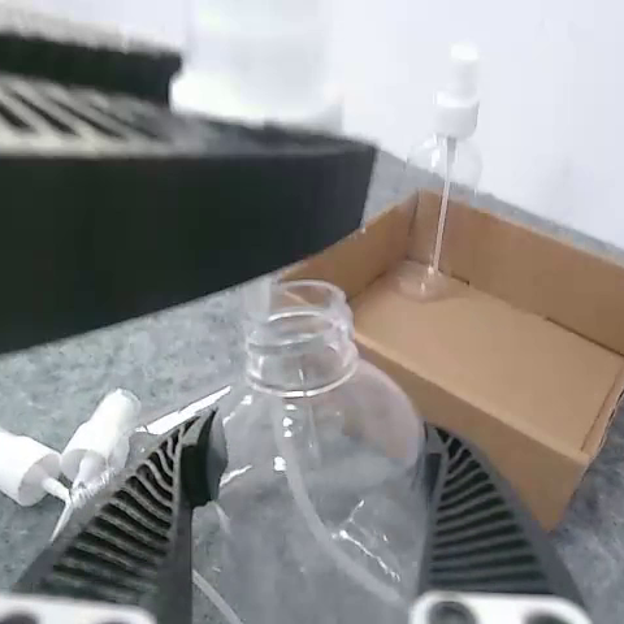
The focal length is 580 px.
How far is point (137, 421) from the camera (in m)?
0.273
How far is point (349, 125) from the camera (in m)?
0.550
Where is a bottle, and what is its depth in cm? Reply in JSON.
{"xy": [345, 416], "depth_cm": 11.5}
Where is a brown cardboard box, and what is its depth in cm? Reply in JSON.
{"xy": [520, 363], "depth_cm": 33.1}
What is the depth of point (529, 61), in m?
0.431
